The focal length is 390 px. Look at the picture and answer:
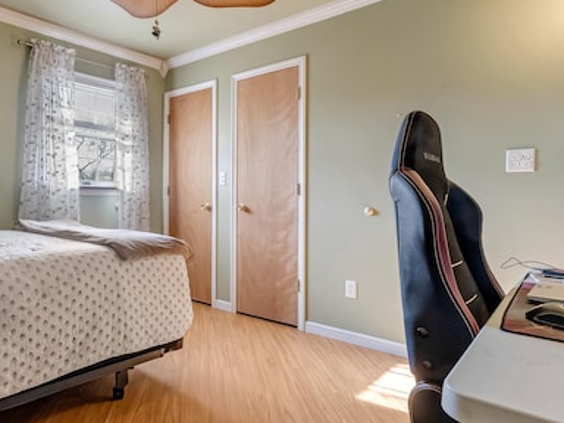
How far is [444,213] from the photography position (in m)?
1.14

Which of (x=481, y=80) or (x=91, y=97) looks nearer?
(x=481, y=80)

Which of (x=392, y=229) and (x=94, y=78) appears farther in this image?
(x=94, y=78)

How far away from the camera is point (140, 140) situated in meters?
3.60

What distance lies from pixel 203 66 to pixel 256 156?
3.62 feet

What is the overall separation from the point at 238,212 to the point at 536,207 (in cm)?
207

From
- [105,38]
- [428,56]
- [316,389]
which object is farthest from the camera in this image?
[105,38]

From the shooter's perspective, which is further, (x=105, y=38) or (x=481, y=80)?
(x=105, y=38)

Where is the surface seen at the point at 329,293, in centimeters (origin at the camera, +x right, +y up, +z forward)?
(32, -60, 302)

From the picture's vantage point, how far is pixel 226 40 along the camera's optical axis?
3442 mm

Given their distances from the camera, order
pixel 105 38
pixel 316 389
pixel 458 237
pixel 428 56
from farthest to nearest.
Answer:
1. pixel 105 38
2. pixel 428 56
3. pixel 316 389
4. pixel 458 237

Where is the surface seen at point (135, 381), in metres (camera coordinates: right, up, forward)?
(-0.83, -0.95, 2.10)

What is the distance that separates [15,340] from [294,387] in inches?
56.2

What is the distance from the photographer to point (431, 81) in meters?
2.62

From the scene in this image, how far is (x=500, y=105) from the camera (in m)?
2.44

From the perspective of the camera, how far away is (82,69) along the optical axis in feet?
10.5

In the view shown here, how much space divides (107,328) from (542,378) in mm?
1681

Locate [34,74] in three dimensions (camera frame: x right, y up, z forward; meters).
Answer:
(-1.93, 1.07, 2.77)

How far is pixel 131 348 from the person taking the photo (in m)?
1.84

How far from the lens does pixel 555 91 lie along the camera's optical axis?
2310 mm

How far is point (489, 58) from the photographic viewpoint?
247 centimetres

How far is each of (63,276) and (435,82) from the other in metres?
2.39

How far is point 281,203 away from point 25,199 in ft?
6.61
